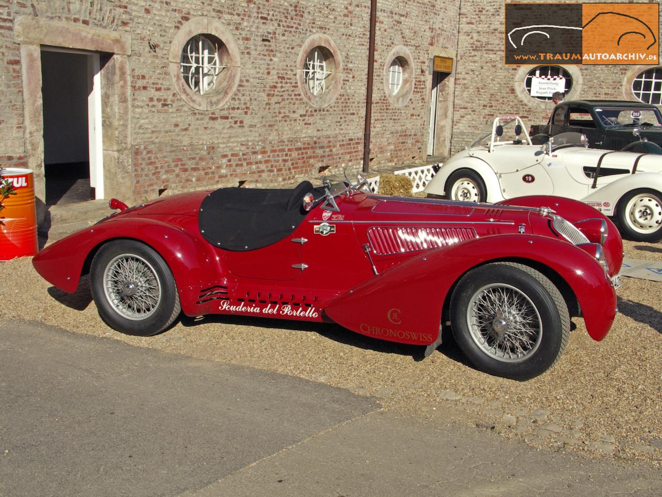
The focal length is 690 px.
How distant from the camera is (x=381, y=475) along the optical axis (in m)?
3.36

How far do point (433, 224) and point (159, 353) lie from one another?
2.20 m

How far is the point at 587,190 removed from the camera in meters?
9.93

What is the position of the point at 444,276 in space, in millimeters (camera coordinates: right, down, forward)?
(750, 187, 4551)

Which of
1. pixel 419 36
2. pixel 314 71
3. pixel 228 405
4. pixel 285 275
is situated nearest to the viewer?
pixel 228 405

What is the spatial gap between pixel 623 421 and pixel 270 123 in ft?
31.2

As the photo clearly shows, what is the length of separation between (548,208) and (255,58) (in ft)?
24.3

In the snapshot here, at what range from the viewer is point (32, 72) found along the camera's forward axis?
833cm

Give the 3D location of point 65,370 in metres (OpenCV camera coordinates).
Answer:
(-1.77, 0.81, 4.58)

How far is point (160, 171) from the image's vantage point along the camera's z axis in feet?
34.2

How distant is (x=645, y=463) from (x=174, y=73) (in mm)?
8757

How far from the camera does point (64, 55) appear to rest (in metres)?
13.2

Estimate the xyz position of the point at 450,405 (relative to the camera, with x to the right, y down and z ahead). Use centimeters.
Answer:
(73, 96, 419)

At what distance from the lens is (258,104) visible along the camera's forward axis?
1211 centimetres

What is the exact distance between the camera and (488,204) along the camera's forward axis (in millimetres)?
5301

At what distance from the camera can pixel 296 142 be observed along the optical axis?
13.2m

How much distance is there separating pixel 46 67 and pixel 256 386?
10771 millimetres

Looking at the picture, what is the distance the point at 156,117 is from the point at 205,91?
1.36 m

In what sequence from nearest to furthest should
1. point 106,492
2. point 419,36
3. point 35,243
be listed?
point 106,492
point 35,243
point 419,36

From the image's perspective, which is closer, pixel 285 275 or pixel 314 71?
pixel 285 275

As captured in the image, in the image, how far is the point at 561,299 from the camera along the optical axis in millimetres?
4340

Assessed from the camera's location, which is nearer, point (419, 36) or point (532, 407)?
point (532, 407)

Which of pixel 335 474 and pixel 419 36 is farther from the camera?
pixel 419 36
